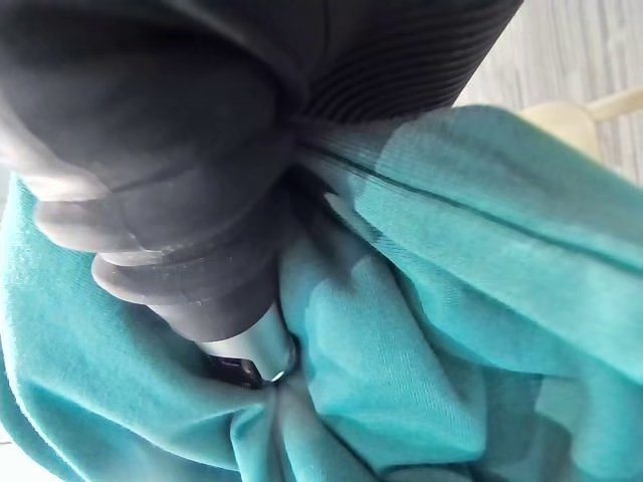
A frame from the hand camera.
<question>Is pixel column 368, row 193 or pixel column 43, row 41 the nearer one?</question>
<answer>pixel column 43, row 41</answer>
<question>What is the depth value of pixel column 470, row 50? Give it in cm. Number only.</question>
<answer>7.9</answer>
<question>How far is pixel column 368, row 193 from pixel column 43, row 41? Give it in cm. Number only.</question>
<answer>4.9</answer>
